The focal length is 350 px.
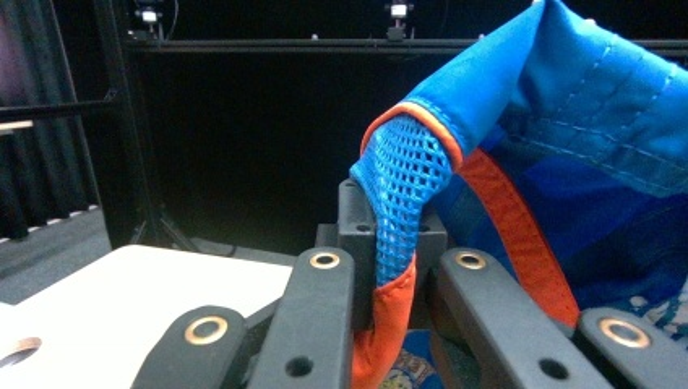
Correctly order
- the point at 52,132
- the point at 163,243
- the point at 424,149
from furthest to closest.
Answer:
the point at 52,132 → the point at 163,243 → the point at 424,149

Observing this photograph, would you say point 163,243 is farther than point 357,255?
Yes

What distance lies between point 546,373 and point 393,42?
995 mm

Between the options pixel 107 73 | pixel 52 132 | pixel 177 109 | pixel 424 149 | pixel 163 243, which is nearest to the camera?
pixel 424 149

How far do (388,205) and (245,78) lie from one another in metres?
1.258

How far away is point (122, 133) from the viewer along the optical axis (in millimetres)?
1259

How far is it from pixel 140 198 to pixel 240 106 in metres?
0.546

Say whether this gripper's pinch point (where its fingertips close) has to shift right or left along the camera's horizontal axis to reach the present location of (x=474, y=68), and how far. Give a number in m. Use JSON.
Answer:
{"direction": "right", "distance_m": 0.019}

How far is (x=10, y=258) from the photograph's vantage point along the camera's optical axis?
177.6 cm

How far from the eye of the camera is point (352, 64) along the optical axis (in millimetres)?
1107

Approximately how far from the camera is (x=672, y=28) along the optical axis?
36.07 inches

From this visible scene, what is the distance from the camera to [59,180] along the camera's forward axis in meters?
2.072

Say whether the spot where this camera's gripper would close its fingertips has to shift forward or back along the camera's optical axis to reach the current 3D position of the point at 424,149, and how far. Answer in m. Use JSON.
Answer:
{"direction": "back", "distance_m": 0.040}

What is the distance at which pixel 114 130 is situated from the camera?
129.6 centimetres

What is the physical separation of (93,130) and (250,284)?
1.122m

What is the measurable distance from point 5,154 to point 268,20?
1.693 m

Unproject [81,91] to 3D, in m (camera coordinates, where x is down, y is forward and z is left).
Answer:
(-0.352, 1.188, 0.892)

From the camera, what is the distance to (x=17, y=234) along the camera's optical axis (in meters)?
1.931

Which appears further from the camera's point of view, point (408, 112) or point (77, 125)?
point (77, 125)

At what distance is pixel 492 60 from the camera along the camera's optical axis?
0.076 metres

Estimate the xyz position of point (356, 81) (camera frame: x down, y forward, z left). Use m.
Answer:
(-0.362, 1.125, -0.038)

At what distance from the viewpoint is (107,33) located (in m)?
1.102

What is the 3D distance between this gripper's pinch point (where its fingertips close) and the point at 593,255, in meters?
0.086

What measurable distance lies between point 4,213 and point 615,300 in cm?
257.8

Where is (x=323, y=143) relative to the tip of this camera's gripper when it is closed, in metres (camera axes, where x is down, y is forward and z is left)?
(-0.186, 1.105, 0.080)

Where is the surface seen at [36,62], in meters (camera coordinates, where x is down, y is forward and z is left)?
(-0.686, 1.807, 1.588)
